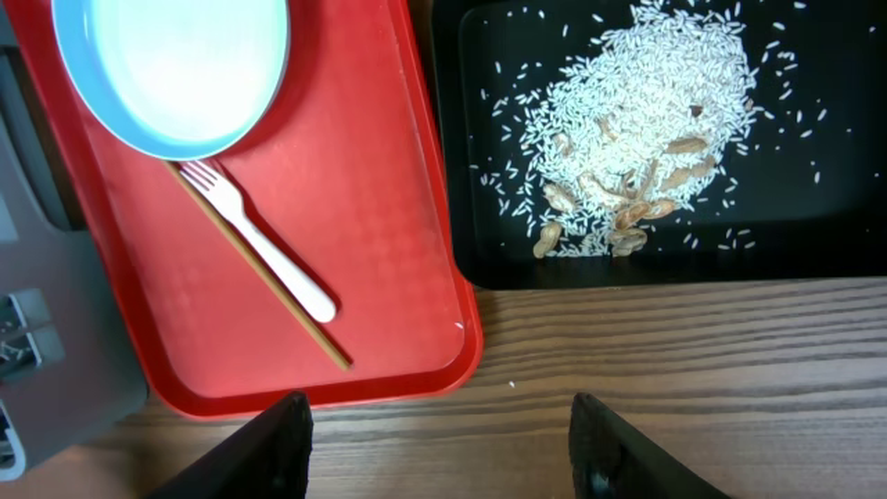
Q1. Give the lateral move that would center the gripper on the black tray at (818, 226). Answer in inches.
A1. 8.9 inches to the right

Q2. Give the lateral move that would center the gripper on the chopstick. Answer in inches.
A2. 4.9 inches to the left

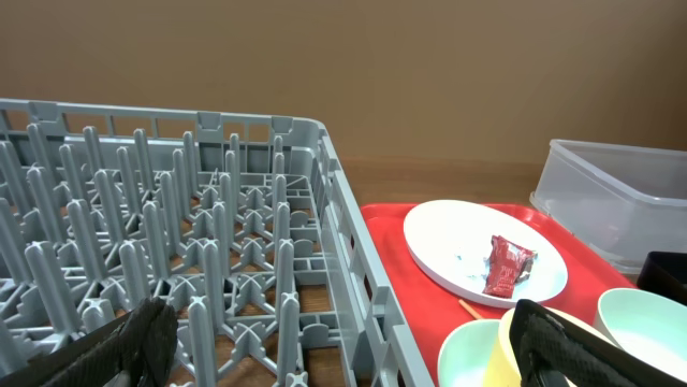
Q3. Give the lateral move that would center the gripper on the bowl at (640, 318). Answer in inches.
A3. 11.0 inches to the right

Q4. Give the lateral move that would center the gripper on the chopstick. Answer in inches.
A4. 4.8 inches to the right

